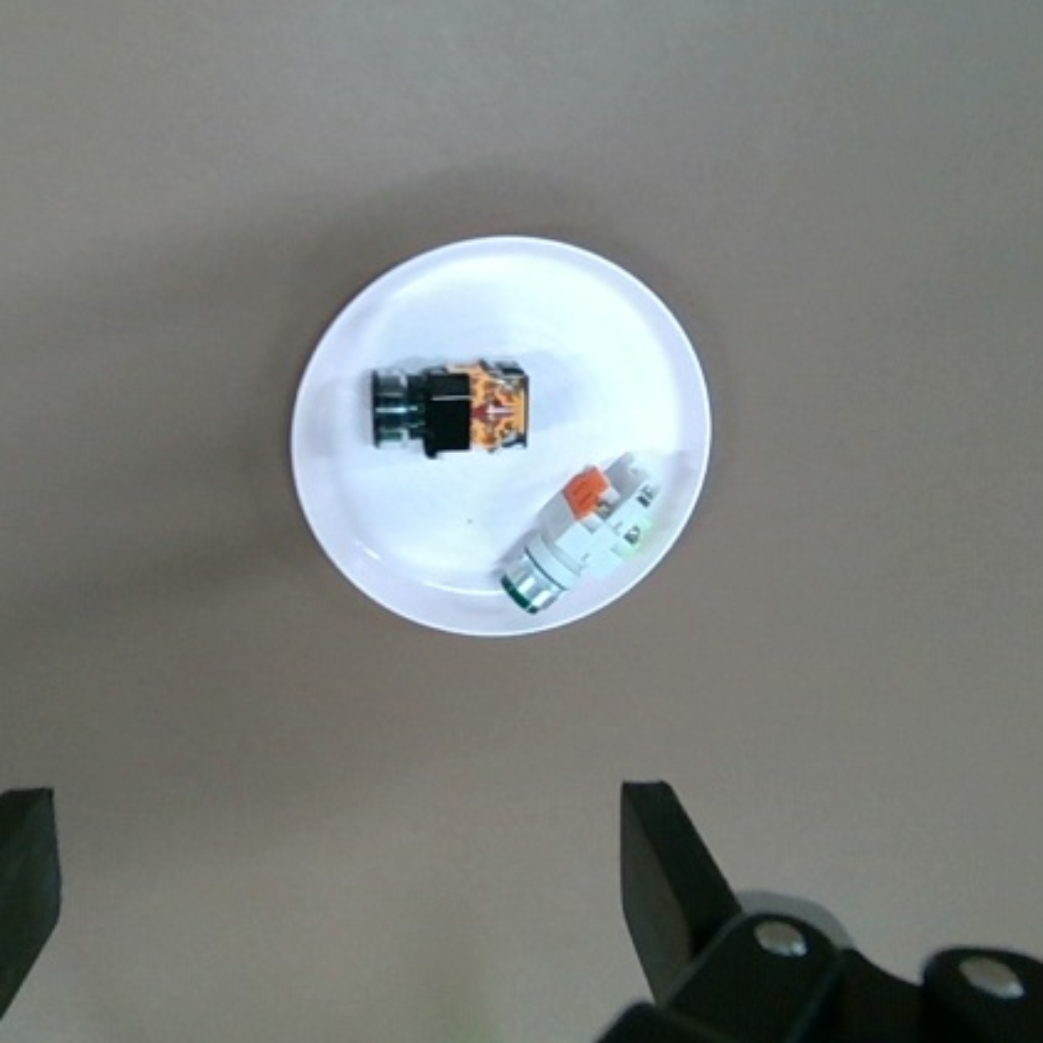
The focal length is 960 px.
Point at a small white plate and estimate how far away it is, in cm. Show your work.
Location: (421, 530)
Opposite edges: (292, 434), (710, 434)
Span in pixels = 710 − 292 = 418 px
Physical span ≈ 18.6 cm
Distance from the camera = focal length × physical span ÷ span in pixels = 960 × 18.6 ÷ 418 = 42.7 cm
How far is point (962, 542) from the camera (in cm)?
46.3
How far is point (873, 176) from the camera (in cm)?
40.7
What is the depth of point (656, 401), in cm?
43.1
